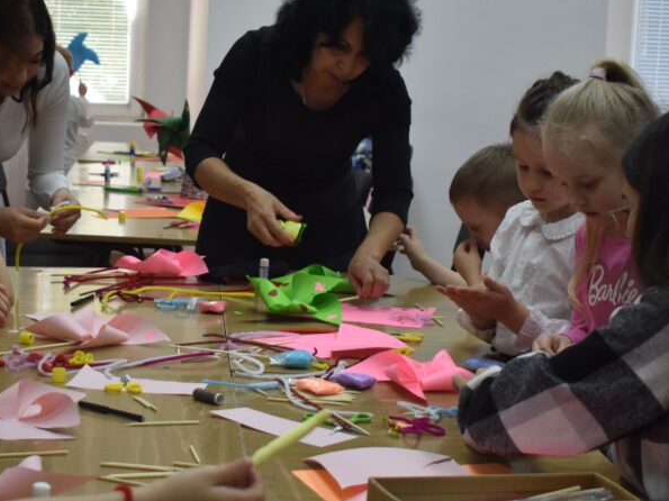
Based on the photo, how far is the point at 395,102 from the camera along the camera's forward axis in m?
3.17

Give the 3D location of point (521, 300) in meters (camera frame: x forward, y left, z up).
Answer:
(2.73, -0.42, -0.11)

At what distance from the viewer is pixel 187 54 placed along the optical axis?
803 cm

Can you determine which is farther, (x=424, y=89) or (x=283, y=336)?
(x=424, y=89)

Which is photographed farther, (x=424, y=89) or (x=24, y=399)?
(x=424, y=89)

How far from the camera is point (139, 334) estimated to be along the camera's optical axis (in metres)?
2.37

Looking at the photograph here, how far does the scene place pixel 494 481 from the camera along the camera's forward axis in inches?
56.8

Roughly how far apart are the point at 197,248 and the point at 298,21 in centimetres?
69

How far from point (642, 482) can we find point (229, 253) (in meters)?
1.64

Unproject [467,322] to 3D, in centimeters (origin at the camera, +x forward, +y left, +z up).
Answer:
(263, -29, -16)

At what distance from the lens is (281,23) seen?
10.1ft

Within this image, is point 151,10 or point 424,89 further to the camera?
point 151,10

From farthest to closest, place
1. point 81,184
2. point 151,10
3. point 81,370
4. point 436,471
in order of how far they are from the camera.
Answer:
point 151,10 > point 81,184 > point 81,370 > point 436,471

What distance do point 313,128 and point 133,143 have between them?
3863 mm

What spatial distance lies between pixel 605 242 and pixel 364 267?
2.44ft

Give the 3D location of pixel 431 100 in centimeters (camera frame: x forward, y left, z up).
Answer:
(567, -46, 72)

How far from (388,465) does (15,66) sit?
47.3 inches

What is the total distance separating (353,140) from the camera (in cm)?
318

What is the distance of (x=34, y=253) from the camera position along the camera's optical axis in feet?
15.9

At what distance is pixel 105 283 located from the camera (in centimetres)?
298

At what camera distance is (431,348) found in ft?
8.17

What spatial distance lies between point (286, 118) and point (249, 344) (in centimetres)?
90

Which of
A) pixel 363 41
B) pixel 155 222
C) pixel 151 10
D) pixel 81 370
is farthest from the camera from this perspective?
pixel 151 10
